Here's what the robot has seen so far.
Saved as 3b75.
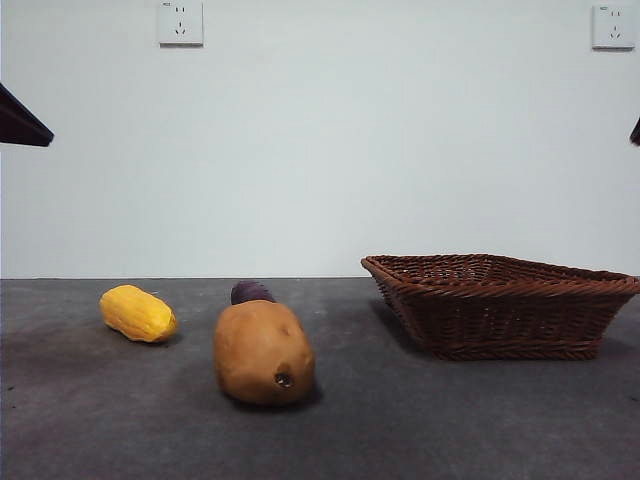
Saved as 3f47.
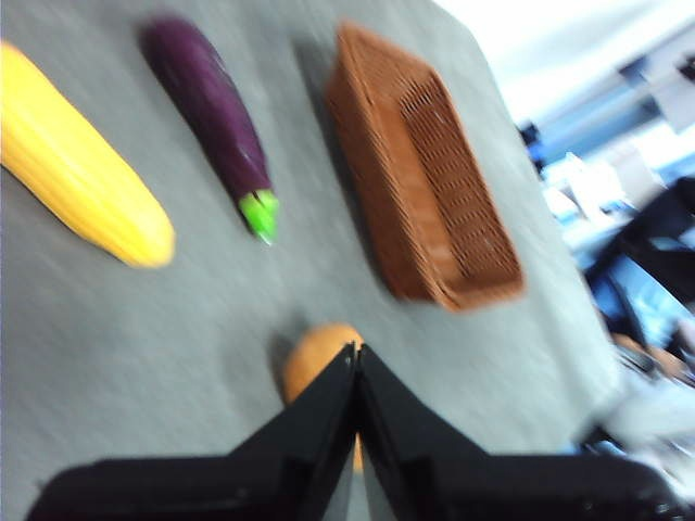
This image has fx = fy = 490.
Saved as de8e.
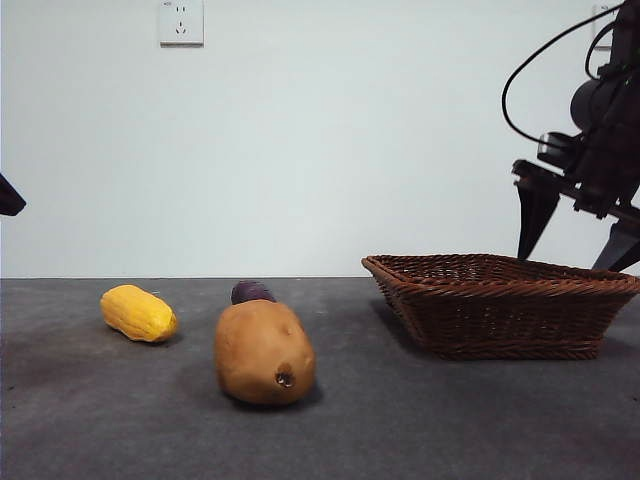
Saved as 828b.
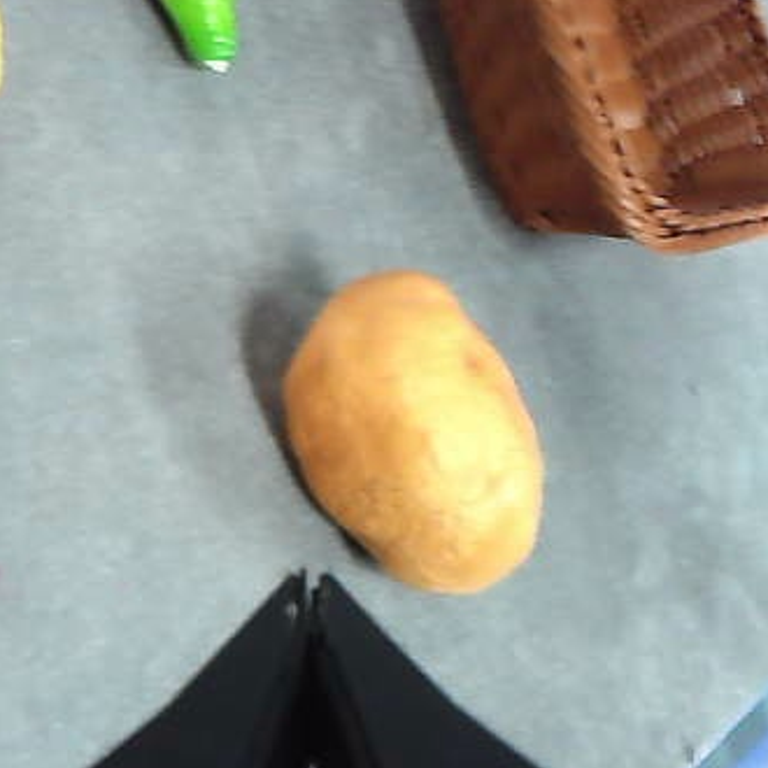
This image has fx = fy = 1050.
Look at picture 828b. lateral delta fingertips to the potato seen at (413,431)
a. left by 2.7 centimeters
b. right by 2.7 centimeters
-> b.
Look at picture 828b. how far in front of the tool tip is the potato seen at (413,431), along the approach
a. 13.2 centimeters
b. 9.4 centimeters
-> a.
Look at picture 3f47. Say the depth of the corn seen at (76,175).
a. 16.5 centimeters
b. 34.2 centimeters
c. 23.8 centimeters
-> c.
